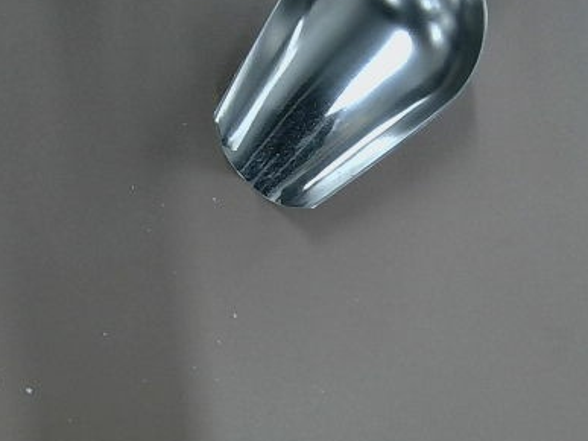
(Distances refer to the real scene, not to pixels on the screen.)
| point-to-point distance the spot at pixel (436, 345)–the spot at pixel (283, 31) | 7.1 inches |
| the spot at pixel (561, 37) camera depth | 14.8 inches |
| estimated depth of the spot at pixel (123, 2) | 14.9 inches |
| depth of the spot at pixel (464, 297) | 14.7 inches |
